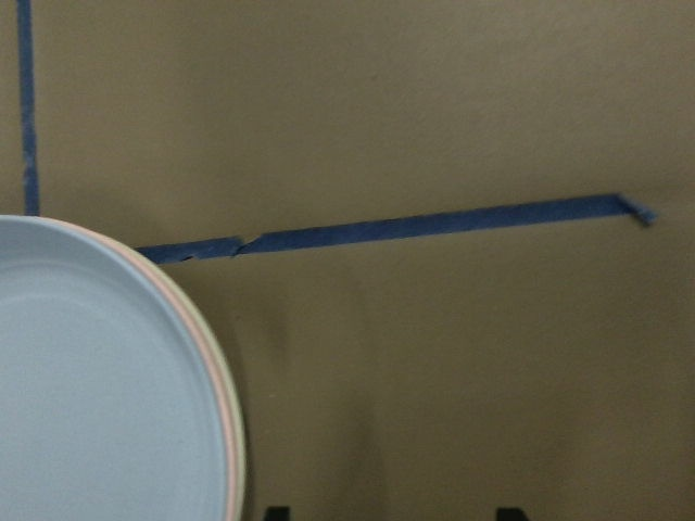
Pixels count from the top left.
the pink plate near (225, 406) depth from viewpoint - 22.2 centimetres
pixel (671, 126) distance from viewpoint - 22.0 centimetres
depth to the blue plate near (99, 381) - 26.1 centimetres
